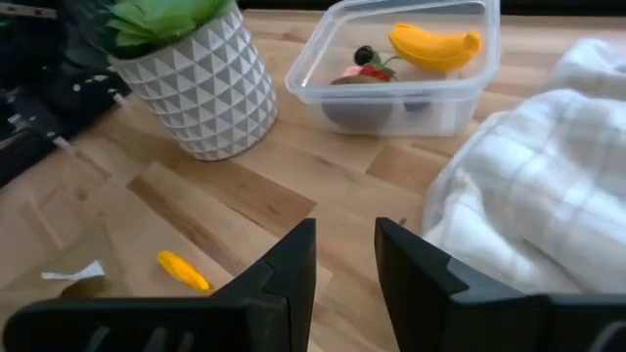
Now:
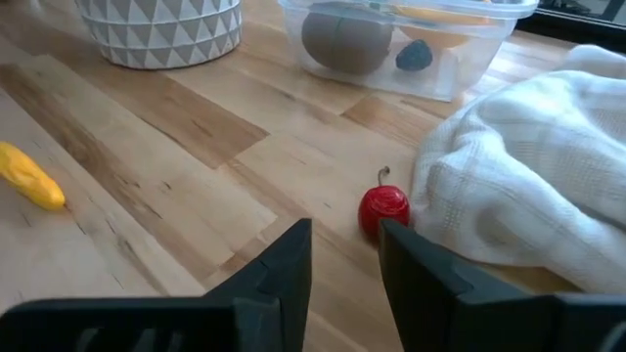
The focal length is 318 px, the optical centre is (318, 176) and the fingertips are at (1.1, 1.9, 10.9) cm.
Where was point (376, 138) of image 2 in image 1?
[394, 190]
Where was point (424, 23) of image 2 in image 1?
[414, 95]
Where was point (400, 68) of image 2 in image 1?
[409, 112]
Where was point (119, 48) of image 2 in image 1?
[199, 152]
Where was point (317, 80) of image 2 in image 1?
[343, 138]
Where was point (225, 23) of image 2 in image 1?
[264, 109]
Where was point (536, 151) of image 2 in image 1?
[503, 205]
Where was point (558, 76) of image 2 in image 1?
[540, 101]
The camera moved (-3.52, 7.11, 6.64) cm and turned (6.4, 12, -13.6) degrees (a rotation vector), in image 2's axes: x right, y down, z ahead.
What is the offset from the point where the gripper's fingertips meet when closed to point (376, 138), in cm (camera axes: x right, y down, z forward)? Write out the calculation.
In image 1: (394, 190)
Lens distortion: small
Without the rotation = (394, 190) rotated by (-6.4, -12, 13.6) degrees = (318, 234)
Shift in y = 234 − 138 = 96 px
Pixels from centre = 234 − 176 = 58 px
Depth = (focal length × move down − pixels from centre × move ahead) / shift = (318 × 7.11 − 58 × 6.64) / 96 = (2260.98 − 385.12) / 96 = 1875.86 / 96 = 19.5 cm
Right of the camera = (x − centre x) × depth / focal length = (376 − 318) × 19.5 / 318 = 3.6 cm
Down from the camera = (y − centre y) × depth / focal length = (138 − 176) × 19.5 / 318 = -2.3 cm
Offset = (right, down, depth) − fingertips = (3.6, -2.3, 19.5) − (1.1, 1.9, 10.9) = (2.5, -4.2, 8.6) cm
Would closing now pinch that exact spot? no
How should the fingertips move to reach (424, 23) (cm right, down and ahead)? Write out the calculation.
In image 1: (414, 95)
Lens distortion: small
Without the rotation = (414, 95) rotated by (-6.4, -12, 13.6) degrees = (355, 150)
Shift in y = 150 − 23 = 127 px
Pixels from centre = 150 − 176 = -26 px
Depth = (focal length × move down − pixels from centre × move ahead) / shift = (318 × 7.11 − (-26) × 6.64) / 127 = (2260.98 − (-172.64)) / 127 = 2433.62 / 127 = 19.2 cm
Right of the camera = (x − centre x) × depth / focal length = (424 − 318) × 19.2 / 318 = 6.4 cm
Down from the camera = (y − centre y) × depth / focal length = (23 − 176) × 19.2 / 318 = -9.2 cm
Offset = (right, down, depth) − fingertips = (6.4, -9.2, 19.2) − (1.1, 1.9, 10.9) = (5.3, -11.1, 8.3) cm
Would closing now pinch that exact spot? no
